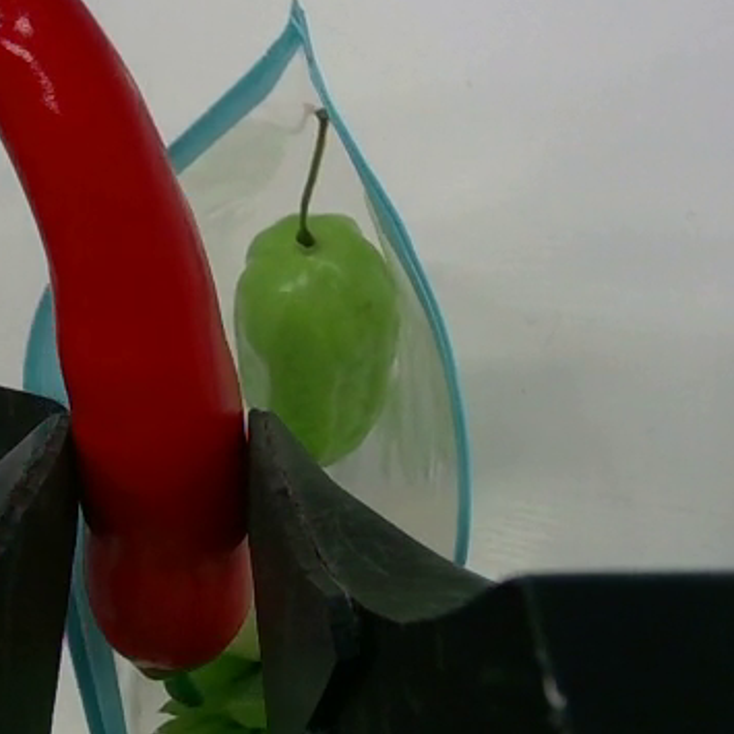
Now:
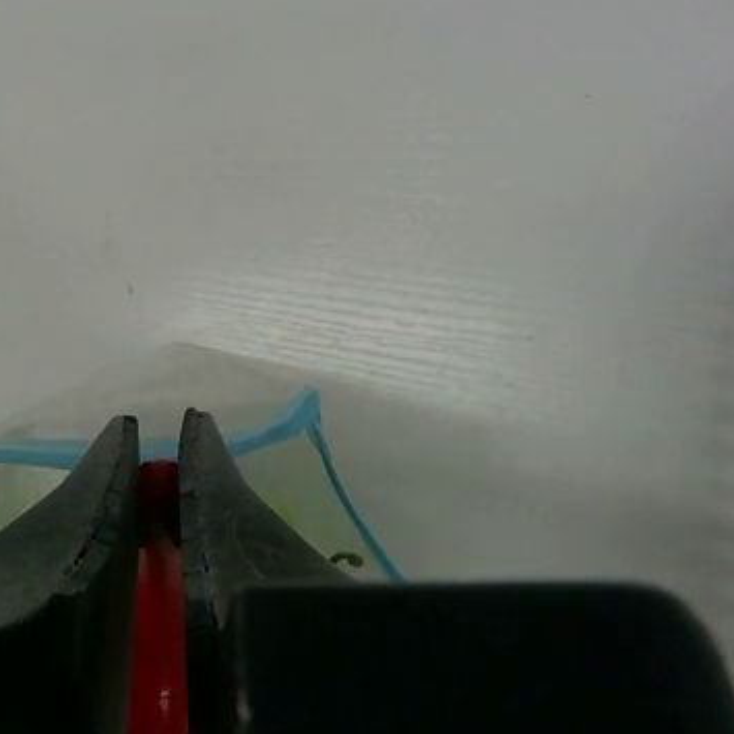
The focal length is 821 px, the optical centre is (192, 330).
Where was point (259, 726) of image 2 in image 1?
on the gripper
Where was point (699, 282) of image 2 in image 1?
out of view
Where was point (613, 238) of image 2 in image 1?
[700, 346]
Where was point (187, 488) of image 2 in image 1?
on the gripper
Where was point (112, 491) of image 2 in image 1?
on the gripper
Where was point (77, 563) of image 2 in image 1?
on the gripper
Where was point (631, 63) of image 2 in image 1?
[700, 197]
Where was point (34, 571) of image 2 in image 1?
on the gripper
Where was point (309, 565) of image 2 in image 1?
on the gripper
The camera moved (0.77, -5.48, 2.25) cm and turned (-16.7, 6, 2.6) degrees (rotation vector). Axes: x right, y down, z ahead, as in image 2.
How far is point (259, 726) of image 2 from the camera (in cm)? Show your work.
Match in image 1: it moves with the camera, so can't triangulate
Depth by eye ~ 3.1 cm
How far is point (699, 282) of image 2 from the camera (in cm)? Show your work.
Match in image 1: out of view, so can't triangulate
Depth by eye ~ 24.9 cm
